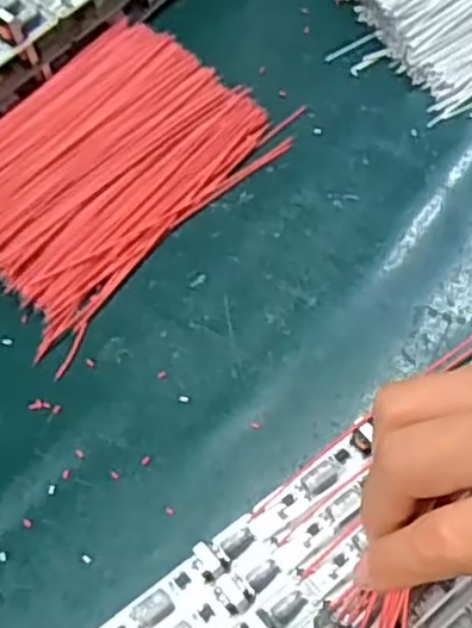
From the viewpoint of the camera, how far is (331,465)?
0.28 meters

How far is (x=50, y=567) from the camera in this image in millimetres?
274

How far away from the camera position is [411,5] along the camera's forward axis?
1.280 feet

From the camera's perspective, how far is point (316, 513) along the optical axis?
0.888 ft

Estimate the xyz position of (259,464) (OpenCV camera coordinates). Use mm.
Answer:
(9, 59, 288)

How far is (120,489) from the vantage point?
287mm

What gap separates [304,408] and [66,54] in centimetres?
22.3

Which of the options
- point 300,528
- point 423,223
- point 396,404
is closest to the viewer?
point 396,404

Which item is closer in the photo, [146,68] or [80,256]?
[80,256]

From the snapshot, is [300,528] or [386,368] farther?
[386,368]

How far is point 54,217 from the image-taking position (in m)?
0.35

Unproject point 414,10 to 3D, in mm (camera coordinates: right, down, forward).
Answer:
(90, -150, 390)

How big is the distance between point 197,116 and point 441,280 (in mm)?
142

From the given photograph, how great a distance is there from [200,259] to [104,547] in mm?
134

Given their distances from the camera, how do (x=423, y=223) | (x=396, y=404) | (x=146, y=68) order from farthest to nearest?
(x=146, y=68) → (x=423, y=223) → (x=396, y=404)

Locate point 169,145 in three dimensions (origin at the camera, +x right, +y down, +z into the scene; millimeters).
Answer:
(-30, -77, 367)

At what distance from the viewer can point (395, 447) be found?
21.2cm

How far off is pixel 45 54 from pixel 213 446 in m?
0.22

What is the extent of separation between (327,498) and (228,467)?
42 mm

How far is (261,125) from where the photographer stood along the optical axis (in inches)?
14.94

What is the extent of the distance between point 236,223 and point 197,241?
0.79 inches

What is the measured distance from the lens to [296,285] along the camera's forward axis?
1.081 feet

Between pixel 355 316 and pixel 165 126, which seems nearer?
pixel 355 316
